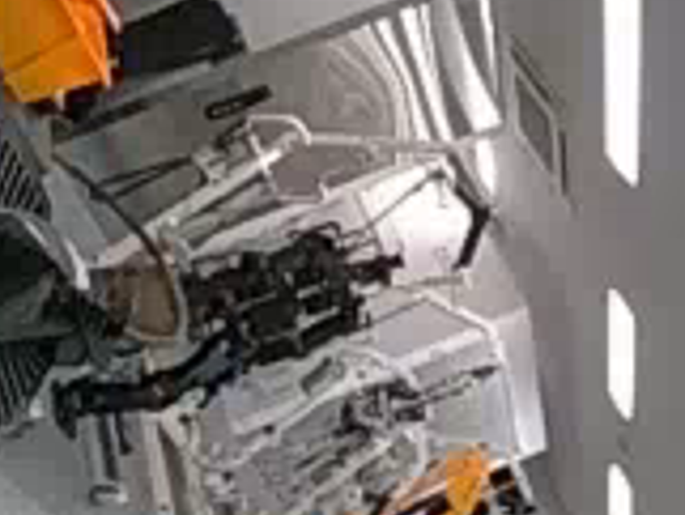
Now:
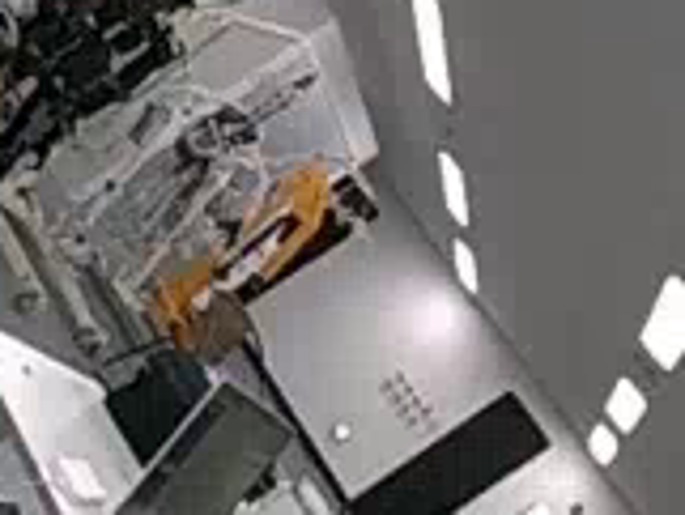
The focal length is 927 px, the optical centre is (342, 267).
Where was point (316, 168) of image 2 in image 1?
[478, 456]
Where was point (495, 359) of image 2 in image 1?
out of view
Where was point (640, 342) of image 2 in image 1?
out of view
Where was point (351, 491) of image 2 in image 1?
out of view
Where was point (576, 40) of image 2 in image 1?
out of view
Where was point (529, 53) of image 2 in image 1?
out of view
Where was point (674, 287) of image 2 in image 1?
out of view
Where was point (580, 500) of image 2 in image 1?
out of view
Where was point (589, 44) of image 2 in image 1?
out of view
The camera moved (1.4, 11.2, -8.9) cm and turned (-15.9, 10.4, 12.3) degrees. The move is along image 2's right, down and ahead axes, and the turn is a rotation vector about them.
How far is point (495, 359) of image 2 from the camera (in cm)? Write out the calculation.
In image 1: out of view, so can't triangulate
Depth ≈ 888.5 cm
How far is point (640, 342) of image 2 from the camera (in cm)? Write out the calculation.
In image 1: out of view, so can't triangulate
Depth ≈ 602.2 cm
